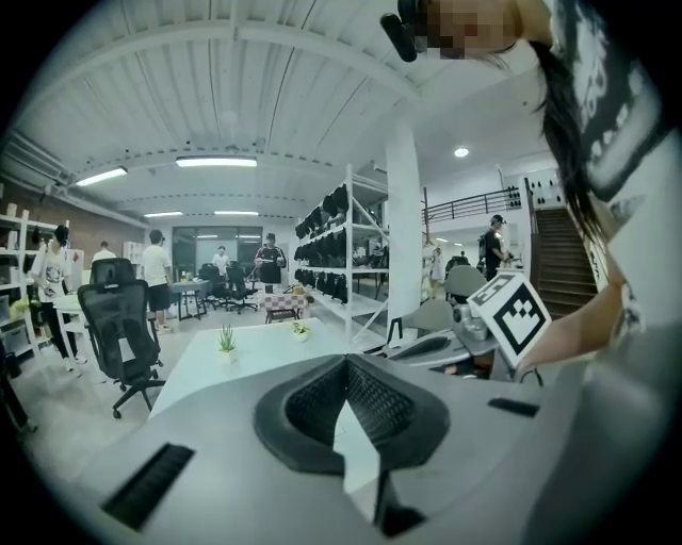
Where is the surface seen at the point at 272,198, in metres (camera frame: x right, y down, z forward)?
(-1.987, -2.160, 4.157)

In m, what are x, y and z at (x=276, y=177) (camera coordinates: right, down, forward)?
(-1.448, -2.154, 3.125)

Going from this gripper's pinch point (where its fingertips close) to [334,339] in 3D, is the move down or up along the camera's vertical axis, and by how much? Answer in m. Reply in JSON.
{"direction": "down", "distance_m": 0.235}

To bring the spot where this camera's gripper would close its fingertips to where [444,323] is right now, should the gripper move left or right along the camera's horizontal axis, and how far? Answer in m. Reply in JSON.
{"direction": "right", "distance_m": 0.816}

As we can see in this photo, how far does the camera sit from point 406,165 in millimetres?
1394

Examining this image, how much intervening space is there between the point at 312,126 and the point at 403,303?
2570mm

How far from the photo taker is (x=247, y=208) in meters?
4.59

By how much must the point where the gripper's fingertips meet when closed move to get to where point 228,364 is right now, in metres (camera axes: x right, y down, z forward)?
(-0.383, 0.250, 0.316)

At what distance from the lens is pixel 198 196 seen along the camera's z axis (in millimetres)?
3284

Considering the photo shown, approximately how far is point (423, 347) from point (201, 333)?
90.4 cm

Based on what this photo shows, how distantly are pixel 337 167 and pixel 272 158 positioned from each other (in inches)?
48.32

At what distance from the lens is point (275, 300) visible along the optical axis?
2.10 metres

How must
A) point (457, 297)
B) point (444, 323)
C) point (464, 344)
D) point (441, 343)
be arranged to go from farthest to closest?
point (457, 297) > point (444, 323) > point (441, 343) > point (464, 344)

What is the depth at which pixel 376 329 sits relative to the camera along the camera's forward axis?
6.884 feet

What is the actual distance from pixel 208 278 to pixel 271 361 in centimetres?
442.7

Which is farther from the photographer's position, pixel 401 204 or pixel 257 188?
pixel 257 188

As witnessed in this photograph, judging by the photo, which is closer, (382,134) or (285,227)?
(382,134)

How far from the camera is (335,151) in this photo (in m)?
2.35

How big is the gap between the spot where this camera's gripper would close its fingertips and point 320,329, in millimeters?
713

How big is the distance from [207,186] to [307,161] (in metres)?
2.70

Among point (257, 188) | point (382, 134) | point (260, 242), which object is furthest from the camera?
point (260, 242)

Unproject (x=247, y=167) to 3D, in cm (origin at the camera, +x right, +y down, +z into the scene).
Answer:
(-186.5, -211.5, 258.8)

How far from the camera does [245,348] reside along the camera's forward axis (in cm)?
54.2

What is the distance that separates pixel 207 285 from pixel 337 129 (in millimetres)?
3994

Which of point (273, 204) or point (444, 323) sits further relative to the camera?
point (273, 204)

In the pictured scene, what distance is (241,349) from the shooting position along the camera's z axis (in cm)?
53.1

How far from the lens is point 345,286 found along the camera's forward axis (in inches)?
56.85
